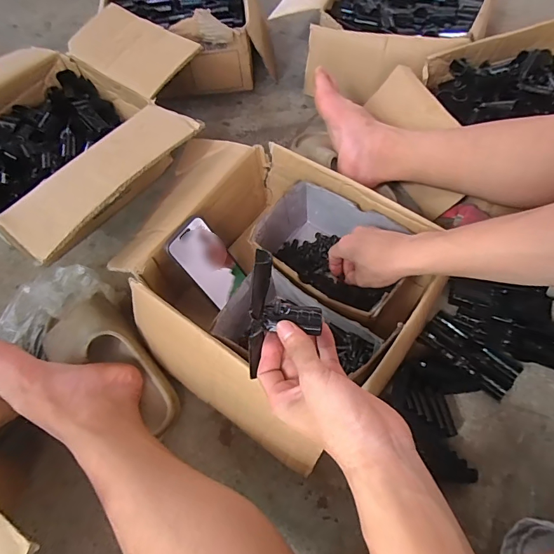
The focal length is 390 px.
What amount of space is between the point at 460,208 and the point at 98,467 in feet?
2.079

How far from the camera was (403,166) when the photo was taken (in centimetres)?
59.8

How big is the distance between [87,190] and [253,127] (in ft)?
1.339

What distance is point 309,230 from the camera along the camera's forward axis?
66.8 cm

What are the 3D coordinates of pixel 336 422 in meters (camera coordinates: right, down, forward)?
(0.042, 0.102, 0.273)

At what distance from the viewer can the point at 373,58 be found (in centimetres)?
77.6

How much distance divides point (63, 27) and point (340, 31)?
0.806 meters

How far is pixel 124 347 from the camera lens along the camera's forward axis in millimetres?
523

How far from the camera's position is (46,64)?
2.529ft

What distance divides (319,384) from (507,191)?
1.364ft

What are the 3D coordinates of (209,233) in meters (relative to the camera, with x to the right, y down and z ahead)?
(-0.094, -0.061, 0.546)

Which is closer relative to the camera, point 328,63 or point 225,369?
point 225,369

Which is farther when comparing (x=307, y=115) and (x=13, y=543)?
(x=307, y=115)

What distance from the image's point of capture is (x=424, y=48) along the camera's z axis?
0.732 metres

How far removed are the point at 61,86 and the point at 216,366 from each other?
2.231ft

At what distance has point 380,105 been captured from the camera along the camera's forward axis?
0.700 metres

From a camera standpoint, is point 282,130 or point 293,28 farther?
point 293,28

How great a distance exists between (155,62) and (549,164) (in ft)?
2.088

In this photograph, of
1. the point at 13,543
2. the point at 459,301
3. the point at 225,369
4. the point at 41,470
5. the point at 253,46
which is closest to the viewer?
the point at 13,543

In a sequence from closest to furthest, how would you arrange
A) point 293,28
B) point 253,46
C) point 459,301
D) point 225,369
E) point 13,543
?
1. point 13,543
2. point 225,369
3. point 459,301
4. point 253,46
5. point 293,28

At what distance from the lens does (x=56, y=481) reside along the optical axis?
49.4 cm

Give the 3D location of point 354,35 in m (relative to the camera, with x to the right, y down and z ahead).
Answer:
(0.150, -0.471, 0.759)

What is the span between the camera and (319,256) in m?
0.625
